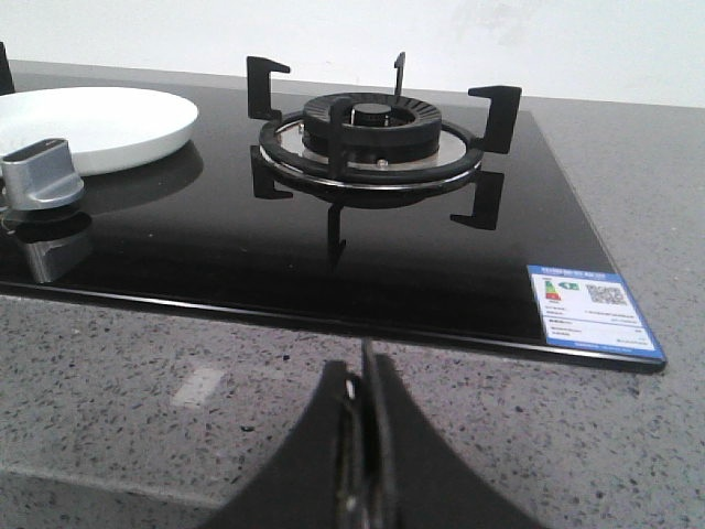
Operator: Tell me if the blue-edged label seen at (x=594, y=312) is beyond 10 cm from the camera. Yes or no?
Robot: Yes.
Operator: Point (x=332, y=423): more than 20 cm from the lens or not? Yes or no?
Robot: No.
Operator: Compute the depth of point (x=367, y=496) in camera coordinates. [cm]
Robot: Around 10.0 cm.
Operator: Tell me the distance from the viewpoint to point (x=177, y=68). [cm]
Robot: The camera is 71.4 cm from point (x=177, y=68).
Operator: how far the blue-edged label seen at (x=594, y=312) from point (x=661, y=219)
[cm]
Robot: roughly 15.4 cm
